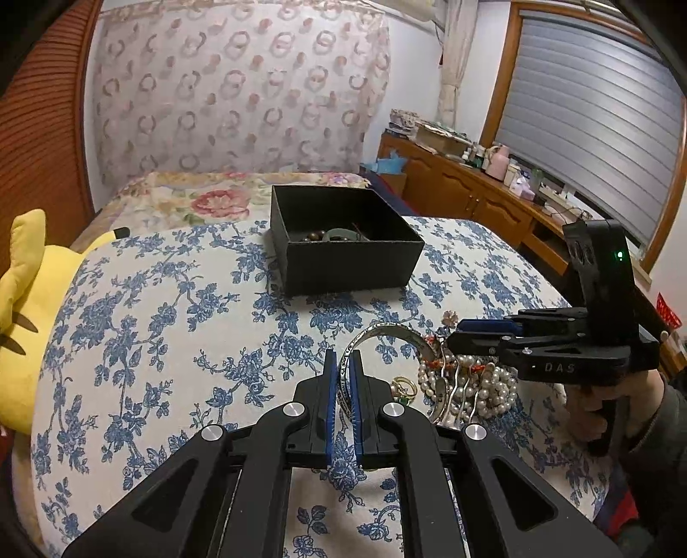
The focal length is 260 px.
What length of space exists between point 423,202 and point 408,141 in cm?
54.8

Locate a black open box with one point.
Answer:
(343,241)

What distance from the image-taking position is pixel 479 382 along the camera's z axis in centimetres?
18.4

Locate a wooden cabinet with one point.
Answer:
(472,189)

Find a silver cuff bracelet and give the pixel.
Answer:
[402,332]

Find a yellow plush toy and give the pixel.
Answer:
(25, 309)

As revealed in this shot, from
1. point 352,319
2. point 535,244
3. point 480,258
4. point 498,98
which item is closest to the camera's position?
point 352,319

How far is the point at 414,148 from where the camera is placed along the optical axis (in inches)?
67.97

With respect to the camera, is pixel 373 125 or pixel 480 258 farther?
pixel 373 125

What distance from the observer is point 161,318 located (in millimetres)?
183

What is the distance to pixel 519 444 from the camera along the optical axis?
0.151 m

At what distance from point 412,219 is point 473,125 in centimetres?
192.9

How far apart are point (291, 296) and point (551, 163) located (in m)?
1.915

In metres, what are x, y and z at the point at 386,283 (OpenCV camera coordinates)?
(0.043, -0.008, 0.260)

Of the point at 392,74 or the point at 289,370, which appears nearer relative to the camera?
the point at 289,370

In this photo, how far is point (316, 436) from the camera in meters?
0.068

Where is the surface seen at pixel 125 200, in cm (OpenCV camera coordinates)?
(-93.5, -39.3, 79.4)

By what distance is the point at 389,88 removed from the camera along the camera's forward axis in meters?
1.728

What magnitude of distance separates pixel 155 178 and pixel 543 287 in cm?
147.9

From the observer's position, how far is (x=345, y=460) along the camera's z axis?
13.6 cm

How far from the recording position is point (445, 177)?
1540mm
